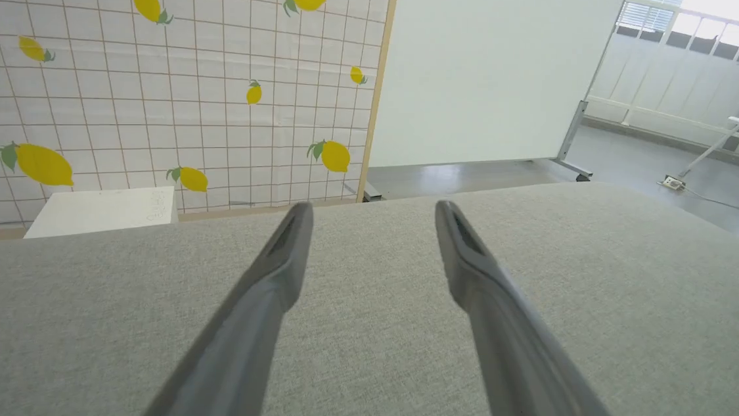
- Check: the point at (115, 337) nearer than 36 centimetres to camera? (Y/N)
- Y
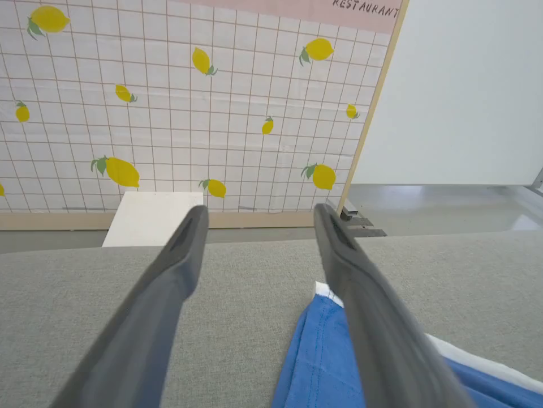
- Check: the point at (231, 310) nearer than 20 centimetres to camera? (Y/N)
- N
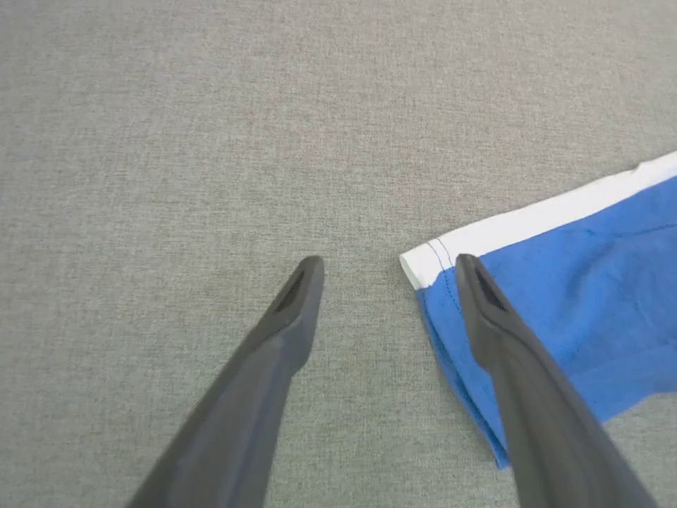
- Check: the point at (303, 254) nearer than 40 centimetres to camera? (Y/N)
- Y
